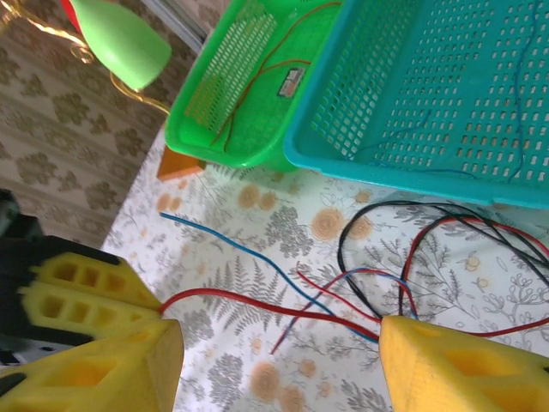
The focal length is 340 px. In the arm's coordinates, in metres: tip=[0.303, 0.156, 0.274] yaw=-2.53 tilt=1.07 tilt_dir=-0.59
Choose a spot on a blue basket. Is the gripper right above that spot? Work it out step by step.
Blue basket: pixel (413, 107)
Spot straight below the gripper: (451, 372)
Gap right in the picture ≈ 0.031 m, after correcting for the viewing angle (in raw pixels, the point is left of the landing spot)
Gap up in the picture ≈ 0.281 m
Picture right, in the arm's axes = (cos(yaw), sin(yaw)) = (cos(-2.53), sin(-2.53)) = (-0.819, -0.574)
Picture up, in the arm's axes = (-sin(yaw), cos(yaw)) = (0.574, -0.819)
Move = gap right × picture right + gap up × picture up = 0.031 × (-0.819, -0.574) + 0.281 × (0.574, -0.819) = (0.136, -0.248) m
Target = tip + move = (0.303, 0.156) + (0.136, -0.248) = (0.439, -0.092) m
Length of the move = √(0.136² + (-0.248)²) = 0.283 m
Lined up (within 0.02 m)? 0.283 ≥ 0.02, so no
